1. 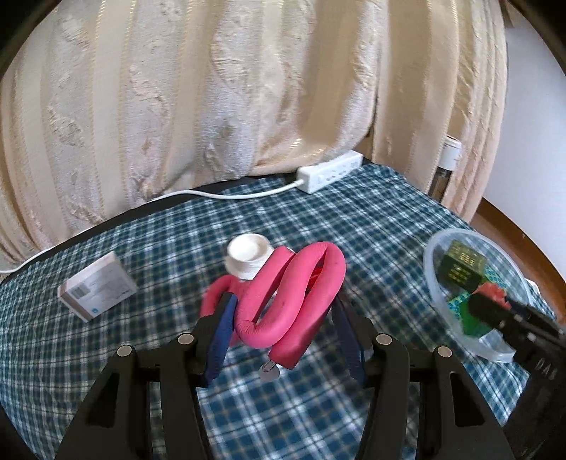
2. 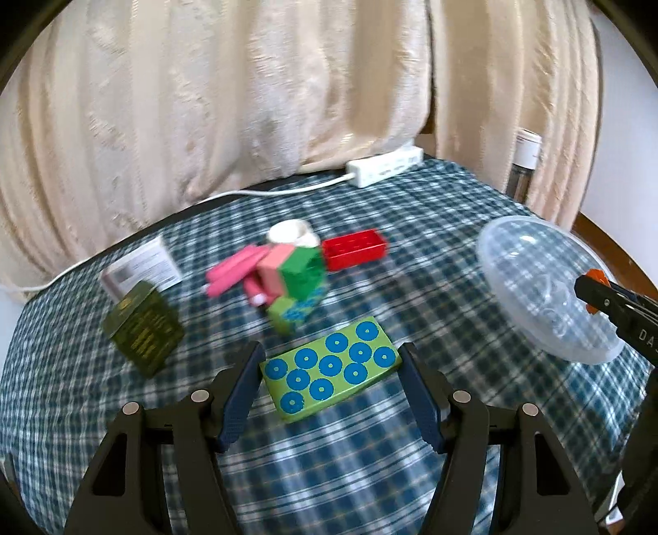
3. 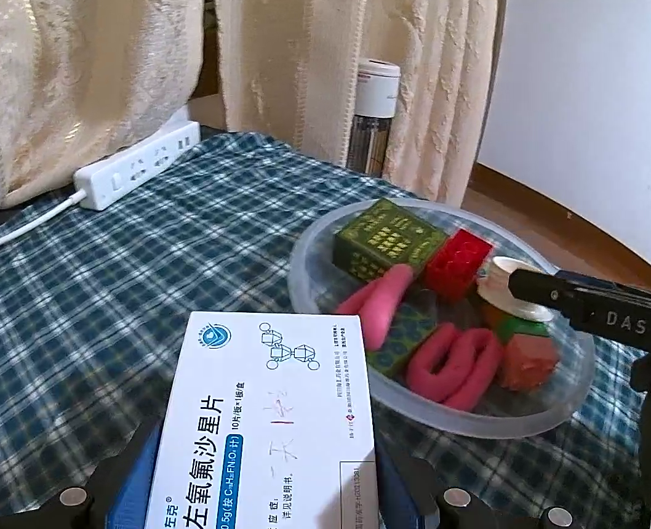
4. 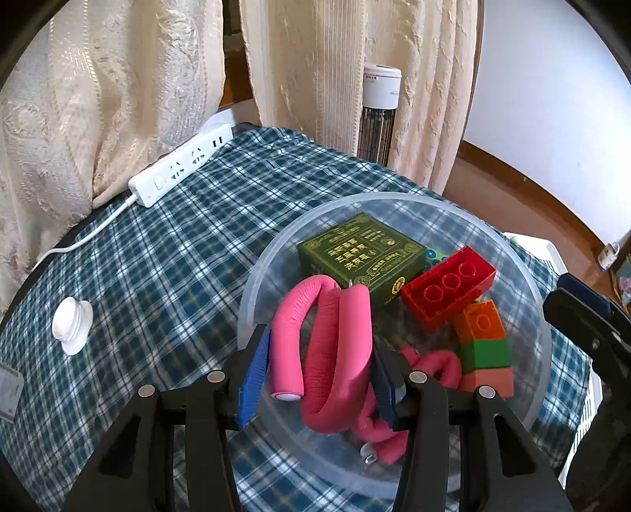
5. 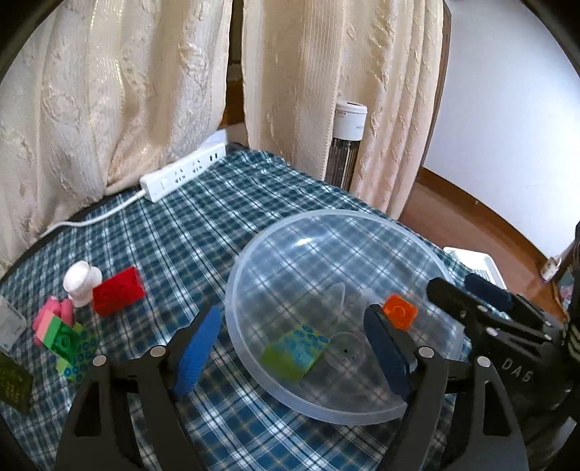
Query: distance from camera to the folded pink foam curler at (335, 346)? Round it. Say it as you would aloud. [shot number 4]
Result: eleven centimetres
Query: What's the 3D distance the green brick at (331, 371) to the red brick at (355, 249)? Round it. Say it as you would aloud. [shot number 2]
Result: eighteen centimetres
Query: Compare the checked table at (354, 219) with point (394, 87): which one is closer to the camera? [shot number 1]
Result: the checked table at (354, 219)
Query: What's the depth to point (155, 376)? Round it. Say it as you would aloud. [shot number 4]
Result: fourteen centimetres
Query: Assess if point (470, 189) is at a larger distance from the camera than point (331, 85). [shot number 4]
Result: yes
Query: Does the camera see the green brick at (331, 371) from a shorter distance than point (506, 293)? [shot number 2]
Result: yes
